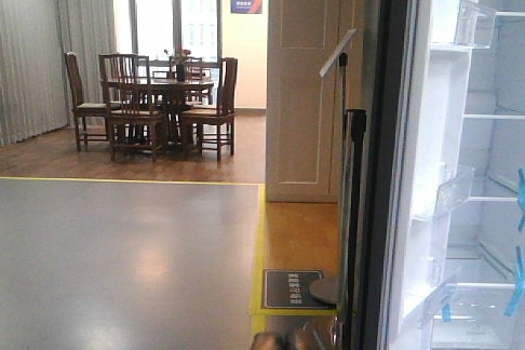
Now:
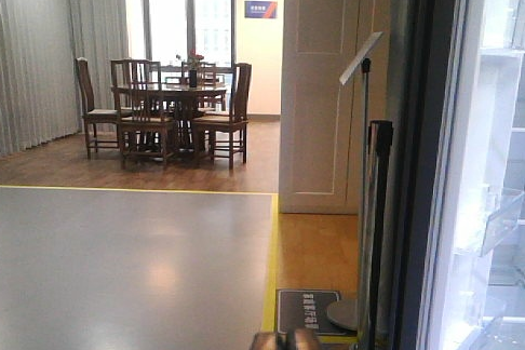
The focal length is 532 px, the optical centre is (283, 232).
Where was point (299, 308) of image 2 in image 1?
[285, 286]
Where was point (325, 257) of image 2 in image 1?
[309, 242]
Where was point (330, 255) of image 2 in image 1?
[313, 240]
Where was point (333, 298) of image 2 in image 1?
[316, 277]
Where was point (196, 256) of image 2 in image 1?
[186, 242]
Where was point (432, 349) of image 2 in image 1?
[394, 304]
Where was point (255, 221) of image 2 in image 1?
[242, 210]
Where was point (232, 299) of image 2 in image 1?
[221, 280]
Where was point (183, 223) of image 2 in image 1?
[173, 211]
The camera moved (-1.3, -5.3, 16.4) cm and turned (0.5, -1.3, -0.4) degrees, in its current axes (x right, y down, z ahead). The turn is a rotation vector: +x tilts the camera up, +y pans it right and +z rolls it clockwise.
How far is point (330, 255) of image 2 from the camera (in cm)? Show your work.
Same point in image 1: (313, 240)
Lens distortion: small
Without the rotation = (313, 240) rotated by (-0.5, 1.3, 0.4) degrees = (325, 245)
Disparity in y = 245 - 255 = -10 px
Pixels from centre = 245 - 232 = 13 px
Depth = (focal length × move down - pixels from centre × move ahead) / disparity = (532 × (-5.3) - 13 × 16.4) / (-10) = (-2819.6 - 213.2) / (-10) = -3032.8 / (-10) = 303.3 cm
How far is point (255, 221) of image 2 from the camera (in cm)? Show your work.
Same point in image 1: (242, 210)
Lens distortion: small
Without the rotation = (242, 210) rotated by (-0.5, 1.3, 0.4) degrees = (254, 214)
Disparity in y = 214 - 221 = -7 px, too small to triangulate
Estimated depth ≈ 367.2 cm
